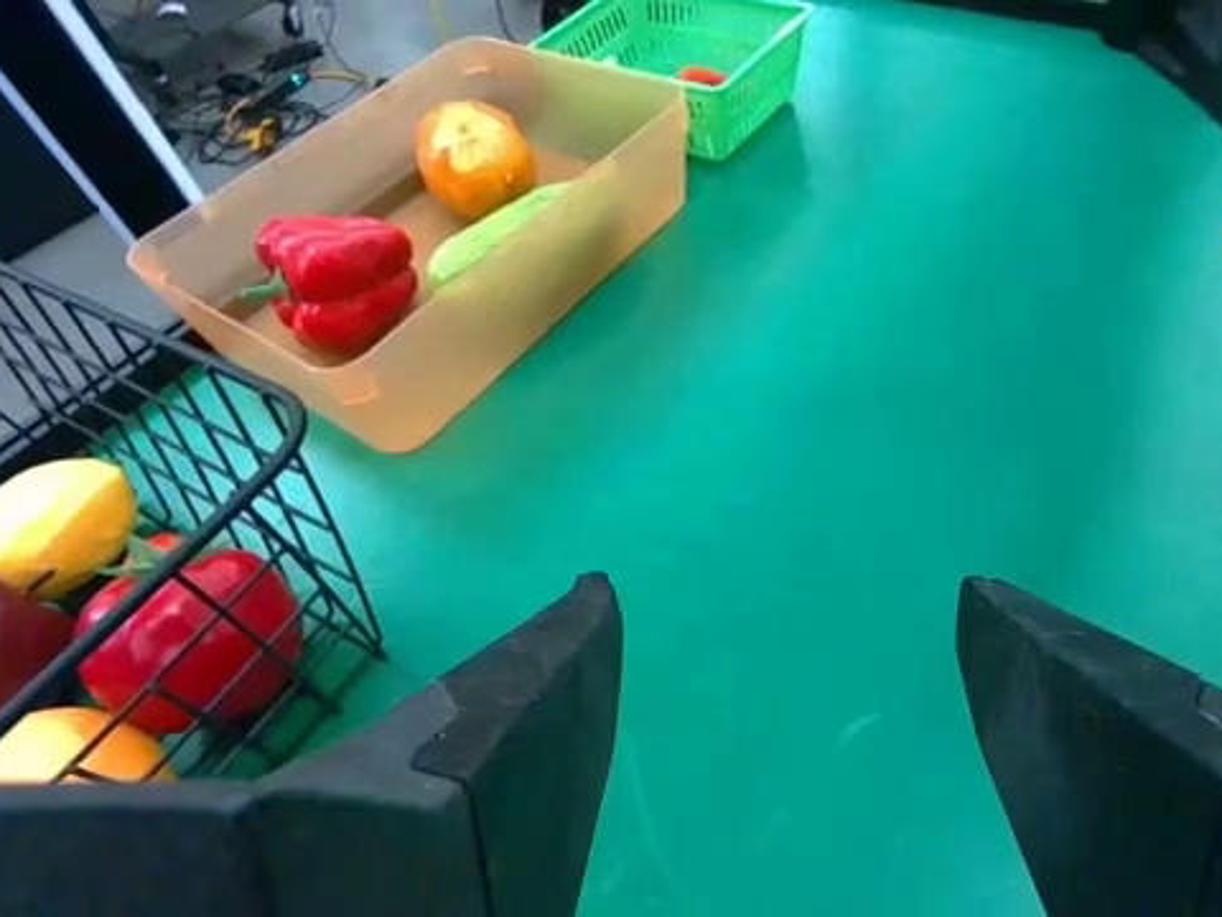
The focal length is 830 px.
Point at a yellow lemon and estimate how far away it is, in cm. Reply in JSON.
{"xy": [52, 523], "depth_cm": 33.8}
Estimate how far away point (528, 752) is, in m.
0.070
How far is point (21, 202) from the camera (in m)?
2.207
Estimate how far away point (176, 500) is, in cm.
39.5
